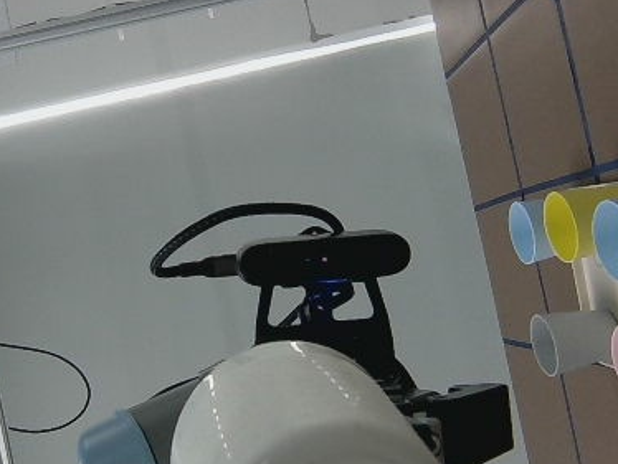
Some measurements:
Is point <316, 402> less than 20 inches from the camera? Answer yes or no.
yes
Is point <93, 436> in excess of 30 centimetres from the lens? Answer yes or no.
yes
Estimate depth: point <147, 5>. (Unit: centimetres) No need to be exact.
140 centimetres
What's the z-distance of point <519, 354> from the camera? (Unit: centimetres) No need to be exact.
132 centimetres
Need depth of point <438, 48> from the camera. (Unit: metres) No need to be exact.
1.41 metres
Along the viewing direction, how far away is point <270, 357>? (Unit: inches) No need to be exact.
10 inches
